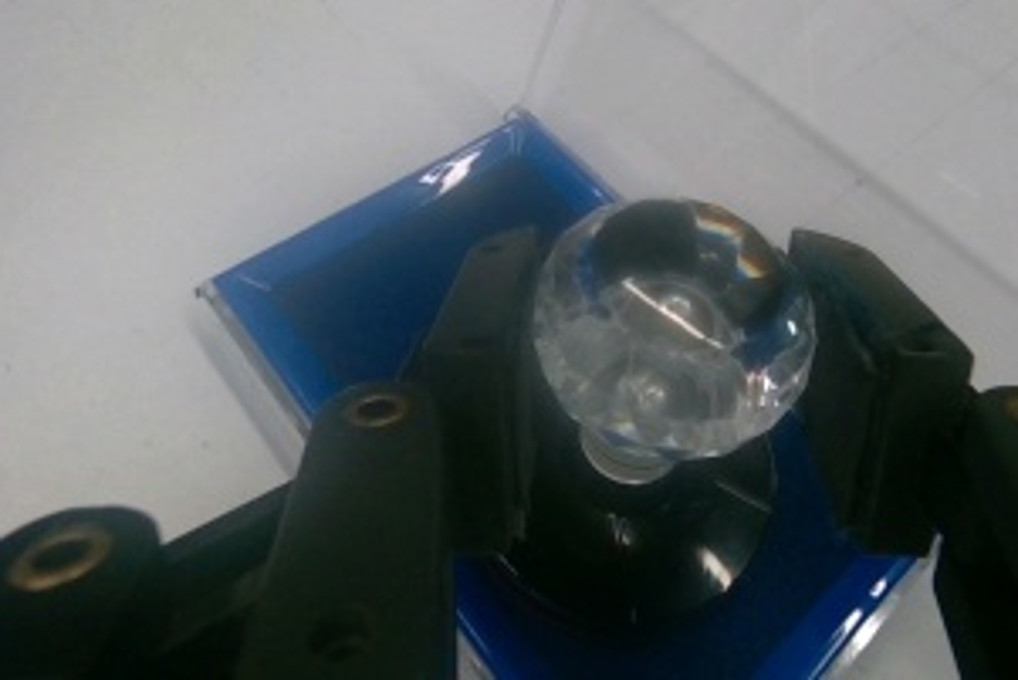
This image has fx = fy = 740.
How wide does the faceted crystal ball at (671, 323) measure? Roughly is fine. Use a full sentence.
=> A gripper closing on the faceted crystal ball at (671, 323) needs an opening of about 3 centimeters.
